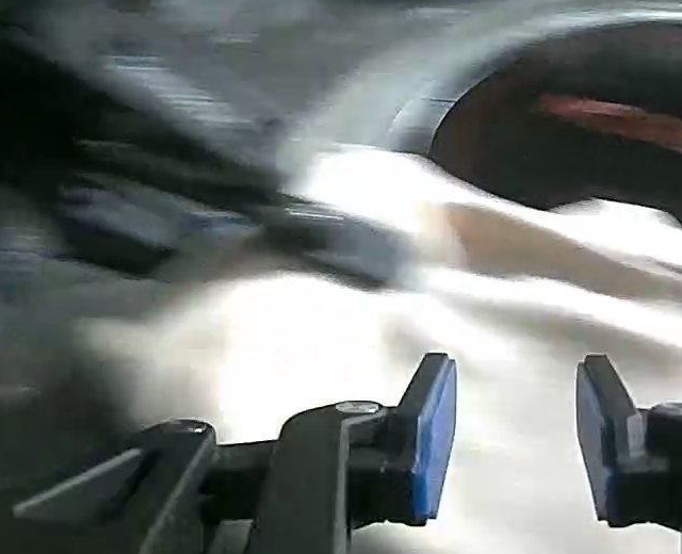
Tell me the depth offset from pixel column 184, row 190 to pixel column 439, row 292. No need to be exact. ~4 cm.
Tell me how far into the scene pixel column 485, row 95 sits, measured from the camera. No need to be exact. ~39 cm.
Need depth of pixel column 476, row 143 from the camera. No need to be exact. ~36 cm.
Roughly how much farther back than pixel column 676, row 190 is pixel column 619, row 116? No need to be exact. ~5 cm.
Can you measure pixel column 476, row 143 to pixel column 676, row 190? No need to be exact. ~10 cm.
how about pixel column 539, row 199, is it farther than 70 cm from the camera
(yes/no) No.
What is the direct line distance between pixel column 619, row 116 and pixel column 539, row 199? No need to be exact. ~7 cm.
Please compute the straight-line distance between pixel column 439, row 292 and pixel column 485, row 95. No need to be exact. ~17 cm.
